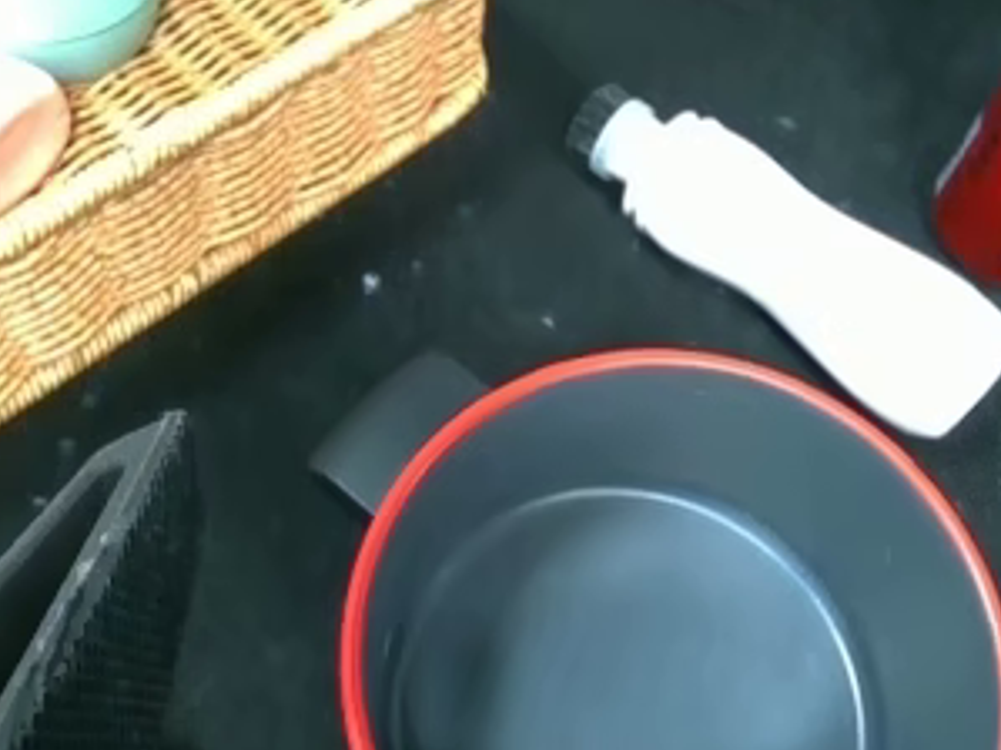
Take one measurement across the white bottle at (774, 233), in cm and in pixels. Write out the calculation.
True size ≈ 14.8 cm
Opposite edges: (598, 96), (983, 396)
Size in the image = sqrt((983 - 598)^2 + (396 - 96)^2) = 488 px
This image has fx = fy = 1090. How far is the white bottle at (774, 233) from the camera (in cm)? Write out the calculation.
Distance from the camera = focal length * true size / size in the image = 1090 * 14.8 / 488 = 33.1 cm
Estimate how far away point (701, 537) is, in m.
0.312
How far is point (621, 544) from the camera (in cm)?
31.1
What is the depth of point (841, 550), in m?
0.286
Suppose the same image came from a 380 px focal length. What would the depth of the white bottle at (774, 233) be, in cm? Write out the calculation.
Distance from the camera = focal length * true size / size in the image = 380 * 14.8 / 488 = 11.5 cm
